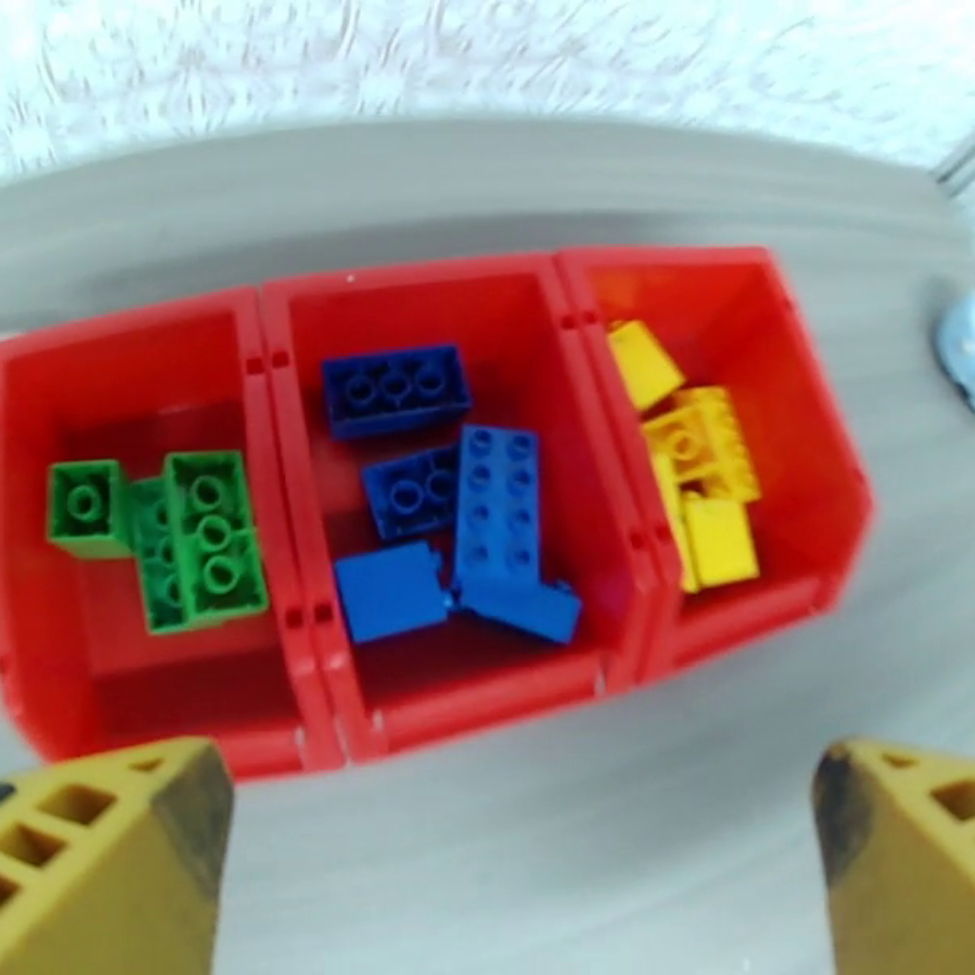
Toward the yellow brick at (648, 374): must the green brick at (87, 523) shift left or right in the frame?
right
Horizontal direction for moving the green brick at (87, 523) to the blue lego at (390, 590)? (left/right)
right
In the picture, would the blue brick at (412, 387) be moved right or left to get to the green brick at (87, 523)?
left
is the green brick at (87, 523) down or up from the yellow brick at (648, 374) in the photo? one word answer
down
